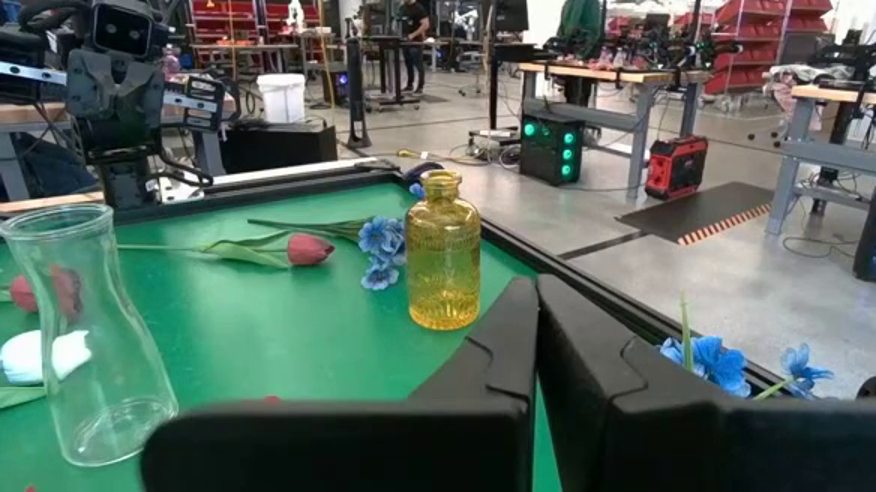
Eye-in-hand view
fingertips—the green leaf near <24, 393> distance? 39.7cm
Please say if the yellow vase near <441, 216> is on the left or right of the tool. left
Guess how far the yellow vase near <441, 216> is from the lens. 39.4cm
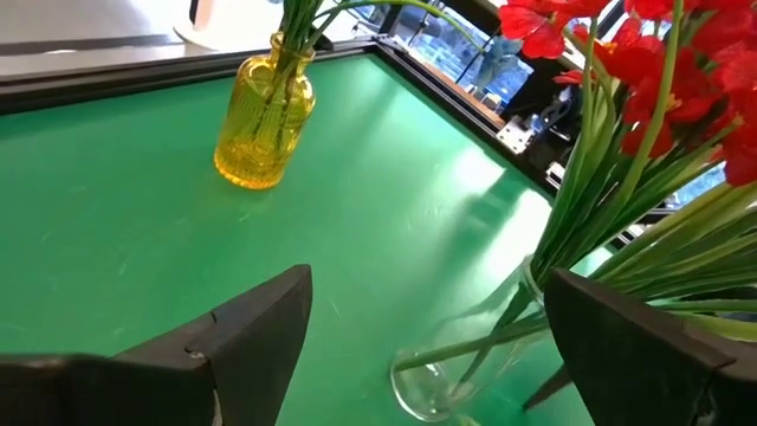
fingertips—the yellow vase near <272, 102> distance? 23.3cm
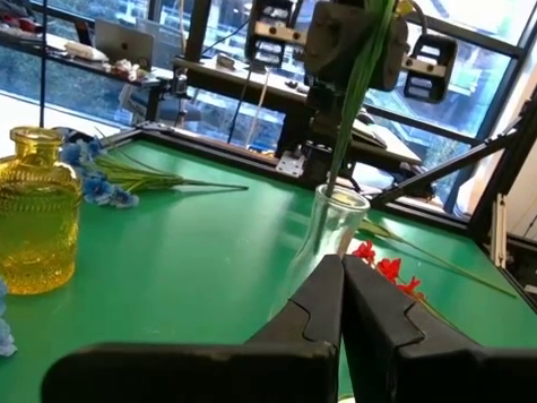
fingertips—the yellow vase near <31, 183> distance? 28.3cm
